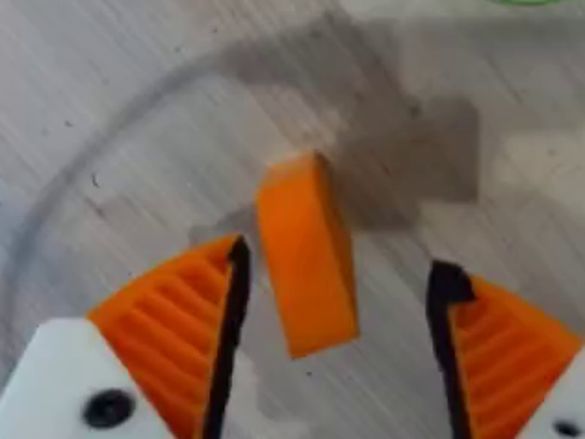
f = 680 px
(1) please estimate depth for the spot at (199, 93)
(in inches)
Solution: Approximately 9.9 inches.
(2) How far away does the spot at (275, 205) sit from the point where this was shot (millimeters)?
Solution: 212 millimeters or so.
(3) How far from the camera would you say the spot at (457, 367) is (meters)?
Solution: 0.168 meters.
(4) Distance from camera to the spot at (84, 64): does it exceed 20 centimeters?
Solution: Yes.
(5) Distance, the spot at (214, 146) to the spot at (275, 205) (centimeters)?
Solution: Straight line: 5.5 centimeters.
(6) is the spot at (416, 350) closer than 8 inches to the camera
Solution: No.
